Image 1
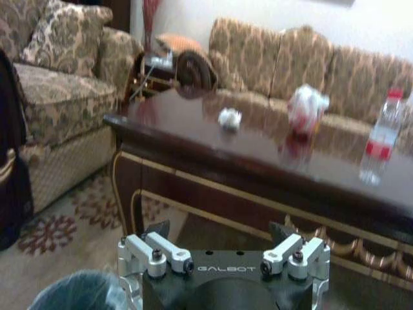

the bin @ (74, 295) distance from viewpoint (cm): 54
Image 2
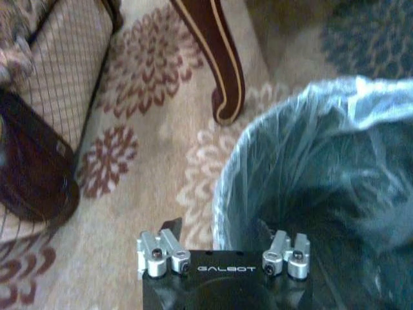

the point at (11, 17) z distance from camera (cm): 50
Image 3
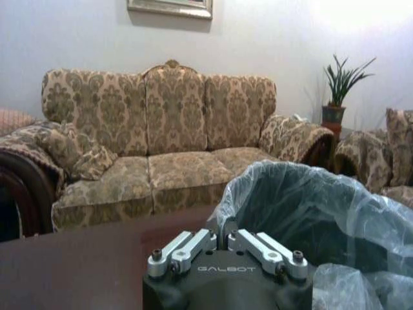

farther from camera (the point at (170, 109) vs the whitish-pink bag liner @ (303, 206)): point at (170, 109)
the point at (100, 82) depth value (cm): 167
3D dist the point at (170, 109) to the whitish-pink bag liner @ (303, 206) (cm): 165
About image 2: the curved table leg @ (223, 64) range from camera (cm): 49
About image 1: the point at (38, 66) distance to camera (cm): 125
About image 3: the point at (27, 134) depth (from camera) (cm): 123
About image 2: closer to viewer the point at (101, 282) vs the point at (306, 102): point at (306, 102)
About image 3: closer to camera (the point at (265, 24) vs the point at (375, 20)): point at (265, 24)
